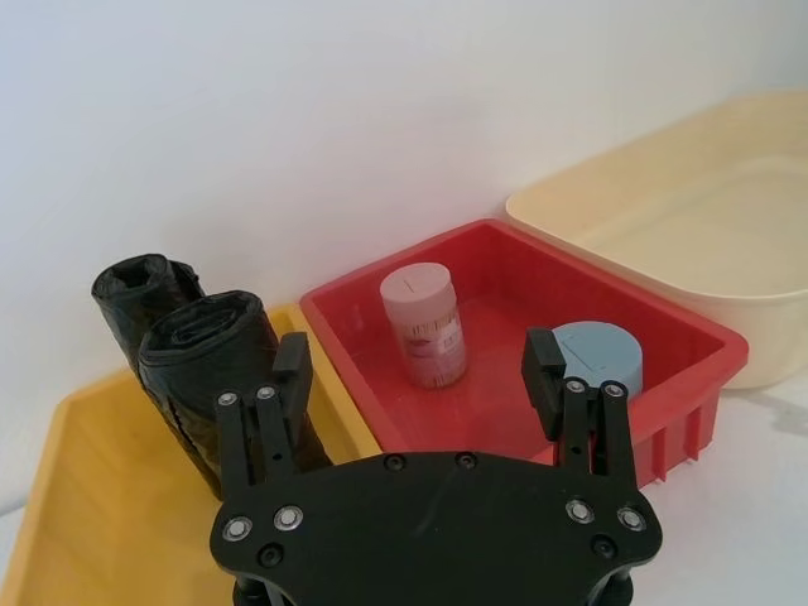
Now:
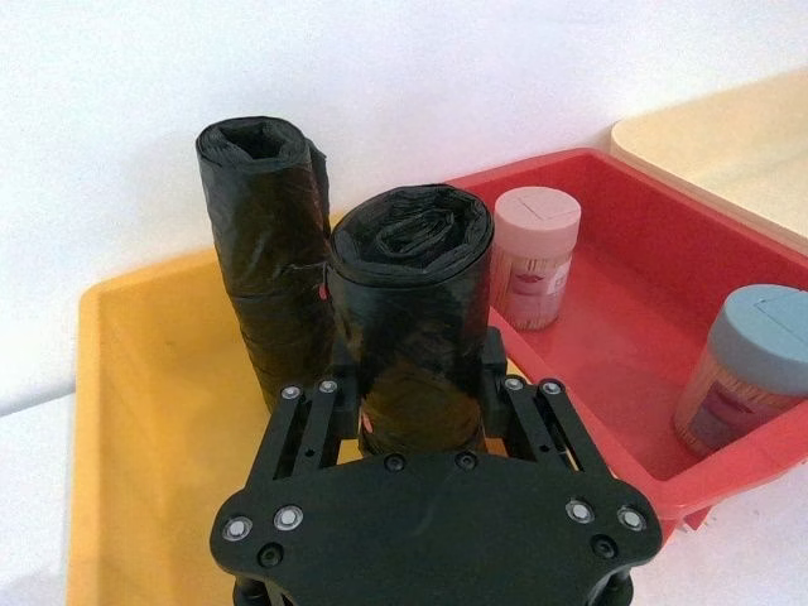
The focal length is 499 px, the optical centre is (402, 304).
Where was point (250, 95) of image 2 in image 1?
[164, 233]
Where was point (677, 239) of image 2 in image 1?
[558, 288]
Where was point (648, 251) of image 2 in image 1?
[545, 302]
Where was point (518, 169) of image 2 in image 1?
[422, 248]
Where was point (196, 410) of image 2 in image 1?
[153, 490]
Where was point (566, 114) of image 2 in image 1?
[460, 194]
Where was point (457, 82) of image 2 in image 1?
[344, 190]
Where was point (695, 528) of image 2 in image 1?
hidden
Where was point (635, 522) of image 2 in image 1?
on the gripper
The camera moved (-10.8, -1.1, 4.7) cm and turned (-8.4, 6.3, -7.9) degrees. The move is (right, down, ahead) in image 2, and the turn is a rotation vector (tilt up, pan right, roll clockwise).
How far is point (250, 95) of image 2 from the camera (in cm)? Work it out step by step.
In image 1: (164, 233)
Lens distortion: small
Without the rotation = (164, 233) rotated by (8.4, -6.3, 7.9) degrees = (101, 109)
Parallax in x = 101 - 250 = -149 px
Pixels from centre = 101 - 402 = -301 px
Depth = (focal length × move right - pixels from centre × move ahead) / parallax = (499 × (-10.8) - (-301) × 4.7) / (-149) = (-5389.2 - (-1414.7)) / (-149) = -3974.5 / (-149) = 26.7 cm
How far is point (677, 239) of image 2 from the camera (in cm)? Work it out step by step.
In image 1: (558, 288)
Lens distortion: small
Without the rotation = (558, 288) rotated by (8.4, -6.3, 7.9) degrees = (507, 233)
Parallax in x = 507 - 677 = -170 px
Pixels from centre = 507 - 402 = 105 px
Depth = (focal length × move right - pixels from centre × move ahead) / parallax = (499 × (-10.8) - 105 × 4.7) / (-170) = (-5389.2 - 493.5) / (-170) = -5882.7 / (-170) = 34.6 cm
